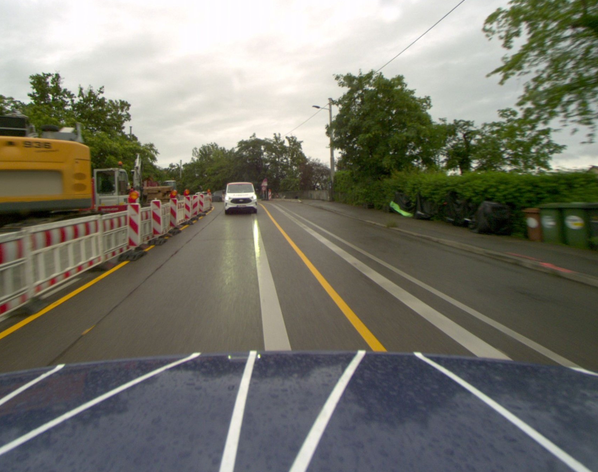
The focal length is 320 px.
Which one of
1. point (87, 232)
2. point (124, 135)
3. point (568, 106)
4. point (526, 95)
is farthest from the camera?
point (124, 135)

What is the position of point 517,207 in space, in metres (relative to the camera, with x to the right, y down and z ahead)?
(5.97, -0.88, 9.89)

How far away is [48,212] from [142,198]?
23.6 ft

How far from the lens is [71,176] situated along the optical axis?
634 cm

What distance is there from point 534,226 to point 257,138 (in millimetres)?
43510

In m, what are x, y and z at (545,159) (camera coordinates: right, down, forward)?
(12.11, -3.98, 17.56)

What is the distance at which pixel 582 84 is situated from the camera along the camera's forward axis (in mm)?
10822

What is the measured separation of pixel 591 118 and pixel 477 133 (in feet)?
33.0

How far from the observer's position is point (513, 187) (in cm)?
987

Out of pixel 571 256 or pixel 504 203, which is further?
pixel 504 203

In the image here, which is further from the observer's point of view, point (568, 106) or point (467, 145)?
point (467, 145)

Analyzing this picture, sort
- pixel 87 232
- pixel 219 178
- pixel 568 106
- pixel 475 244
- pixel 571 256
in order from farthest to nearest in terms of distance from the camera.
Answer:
pixel 219 178 → pixel 568 106 → pixel 475 244 → pixel 571 256 → pixel 87 232

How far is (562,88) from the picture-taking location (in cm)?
1213

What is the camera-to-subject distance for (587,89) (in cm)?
1037

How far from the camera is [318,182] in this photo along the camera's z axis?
1382 inches

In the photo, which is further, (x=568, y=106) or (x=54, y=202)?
(x=568, y=106)

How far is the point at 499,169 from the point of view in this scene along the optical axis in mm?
19050

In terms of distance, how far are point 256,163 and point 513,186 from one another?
49.1 meters

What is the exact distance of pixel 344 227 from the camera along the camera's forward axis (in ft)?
44.2

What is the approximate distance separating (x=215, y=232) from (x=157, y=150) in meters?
17.5

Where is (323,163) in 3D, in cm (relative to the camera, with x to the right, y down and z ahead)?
(276, -899, 3983)

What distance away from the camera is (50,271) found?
180 inches

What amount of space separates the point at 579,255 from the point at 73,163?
448 inches
